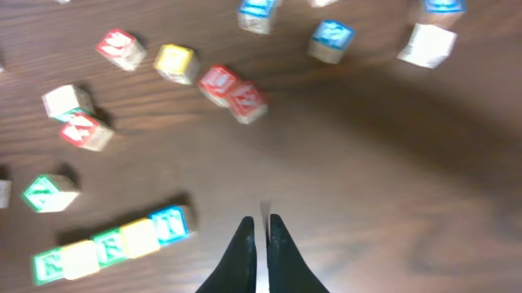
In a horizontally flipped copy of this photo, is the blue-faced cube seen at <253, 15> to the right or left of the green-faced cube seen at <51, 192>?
left
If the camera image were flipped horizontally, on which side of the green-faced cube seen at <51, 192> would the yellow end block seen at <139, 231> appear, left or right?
left
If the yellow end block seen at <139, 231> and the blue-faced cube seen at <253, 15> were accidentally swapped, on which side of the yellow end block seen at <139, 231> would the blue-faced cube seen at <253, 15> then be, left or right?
left
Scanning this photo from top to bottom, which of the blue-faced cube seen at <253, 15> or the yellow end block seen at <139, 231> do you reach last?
the yellow end block
